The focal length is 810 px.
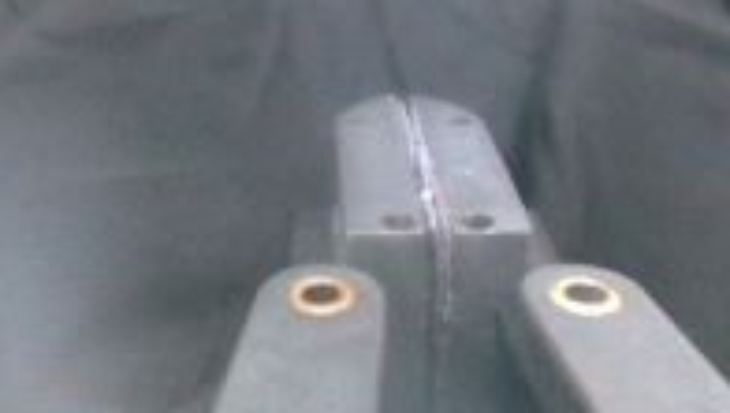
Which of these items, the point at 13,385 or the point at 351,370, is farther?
the point at 13,385

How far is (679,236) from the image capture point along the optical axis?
16.8cm

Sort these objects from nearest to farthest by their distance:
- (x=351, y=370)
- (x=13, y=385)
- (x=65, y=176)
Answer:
(x=351, y=370), (x=13, y=385), (x=65, y=176)

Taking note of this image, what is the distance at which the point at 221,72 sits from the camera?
176 millimetres

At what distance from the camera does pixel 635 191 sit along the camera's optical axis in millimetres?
170

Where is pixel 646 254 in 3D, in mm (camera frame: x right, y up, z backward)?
(56, -9, -167)

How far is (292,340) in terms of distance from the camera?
6.8cm

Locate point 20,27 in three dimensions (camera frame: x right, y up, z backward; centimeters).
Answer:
(-7.8, 4.0, -17.5)

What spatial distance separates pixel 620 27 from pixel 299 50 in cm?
7.2

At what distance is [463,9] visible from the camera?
7.25 inches

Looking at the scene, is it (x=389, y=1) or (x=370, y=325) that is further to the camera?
(x=389, y=1)

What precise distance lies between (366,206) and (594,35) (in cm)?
11.3

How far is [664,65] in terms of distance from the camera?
0.588 ft

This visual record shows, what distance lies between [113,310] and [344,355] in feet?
0.291

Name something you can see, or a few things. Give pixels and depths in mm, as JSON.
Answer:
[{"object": "cloth", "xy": [106, 42], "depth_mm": 176}]

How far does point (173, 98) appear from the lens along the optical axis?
0.565 ft

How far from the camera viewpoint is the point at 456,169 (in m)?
0.096

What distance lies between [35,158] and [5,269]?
0.083 ft
